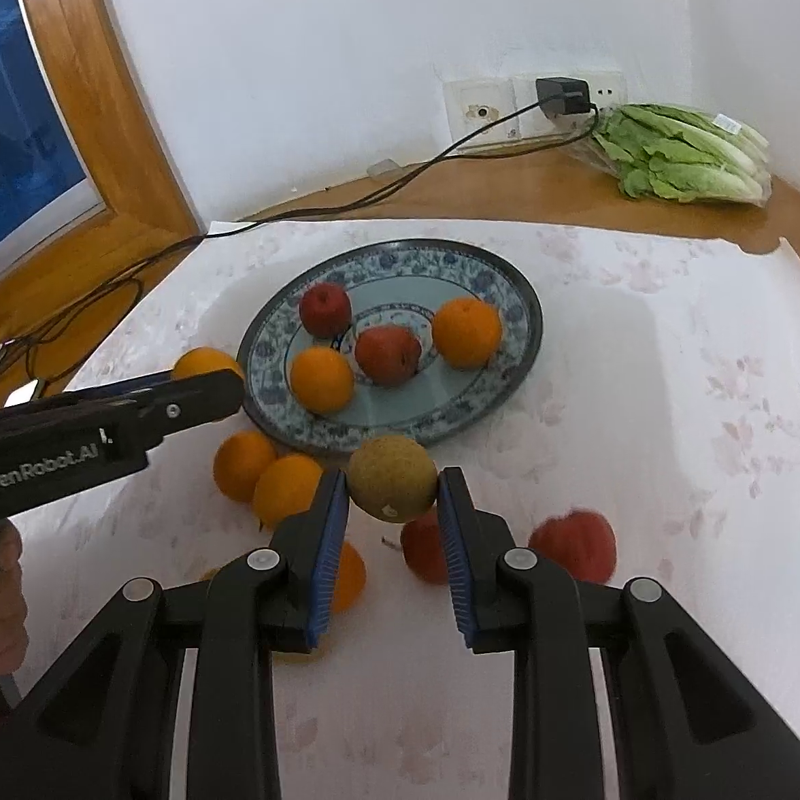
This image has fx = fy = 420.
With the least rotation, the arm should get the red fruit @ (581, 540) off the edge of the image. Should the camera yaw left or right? Left
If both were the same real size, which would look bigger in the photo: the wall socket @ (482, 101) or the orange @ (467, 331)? The orange
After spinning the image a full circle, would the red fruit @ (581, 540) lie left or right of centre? Right
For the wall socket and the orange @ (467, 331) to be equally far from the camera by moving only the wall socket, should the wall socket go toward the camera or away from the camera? Toward the camera
